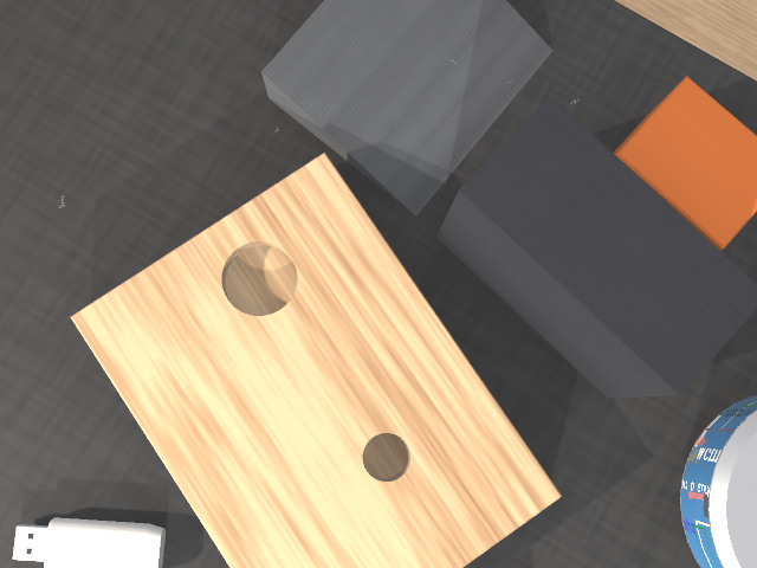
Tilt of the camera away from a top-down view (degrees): 8
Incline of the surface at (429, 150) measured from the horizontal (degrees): 20
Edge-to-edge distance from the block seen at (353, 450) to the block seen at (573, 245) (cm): 2
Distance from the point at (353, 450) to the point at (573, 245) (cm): 11
